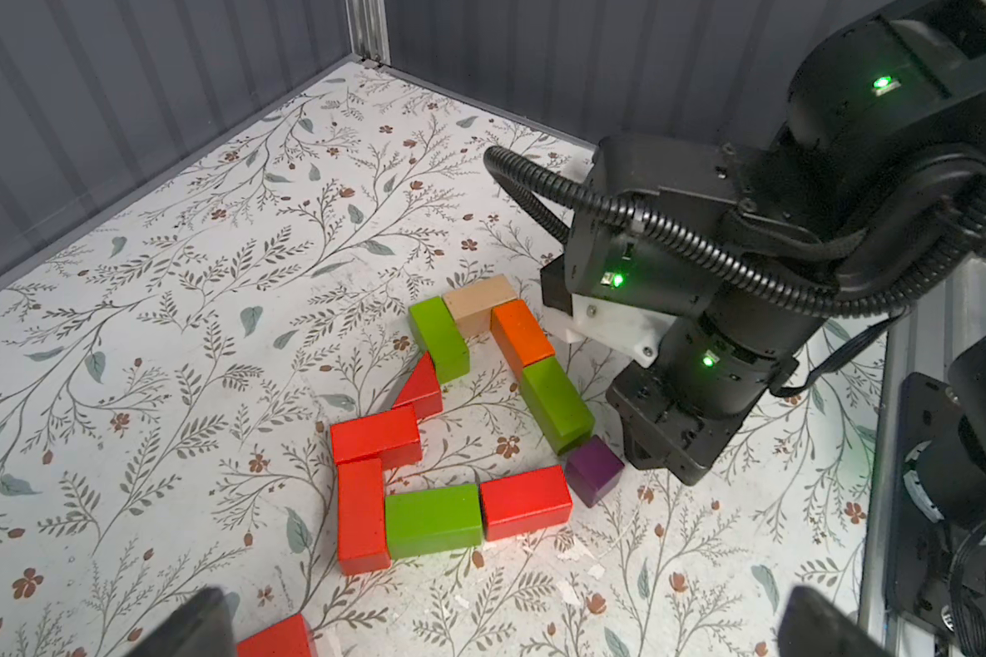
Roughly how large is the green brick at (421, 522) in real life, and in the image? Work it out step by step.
Physical size ≈ 6.0 cm
Edge pixels: (386, 528), (481, 514)
Apparent size = √((481 − 386)² + (528 − 514)²) = 96 px
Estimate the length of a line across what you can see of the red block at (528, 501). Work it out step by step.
Physical size ≈ 5.9 cm
Edge pixels: (483, 512), (569, 492)
Apparent size = √((569 − 483)² + (512 − 492)²) = 88 px
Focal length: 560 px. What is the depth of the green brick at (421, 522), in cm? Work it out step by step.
Distance = focal length × physical size / apparent size = 560 × 6.0 / 96 = 35.0 cm
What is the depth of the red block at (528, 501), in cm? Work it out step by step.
Distance = focal length × physical size / apparent size = 560 × 5.9 / 88 = 37.5 cm
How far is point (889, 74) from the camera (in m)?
0.197
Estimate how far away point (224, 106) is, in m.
0.673
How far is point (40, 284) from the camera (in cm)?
49.8
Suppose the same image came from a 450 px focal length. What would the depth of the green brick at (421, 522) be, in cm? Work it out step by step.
Distance = focal length × physical size / apparent size = 450 × 6.0 / 96 = 28.1 cm
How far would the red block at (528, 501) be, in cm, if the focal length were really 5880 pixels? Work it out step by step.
Distance = focal length × physical size / apparent size = 5880 × 5.9 / 88 = 394.2 cm
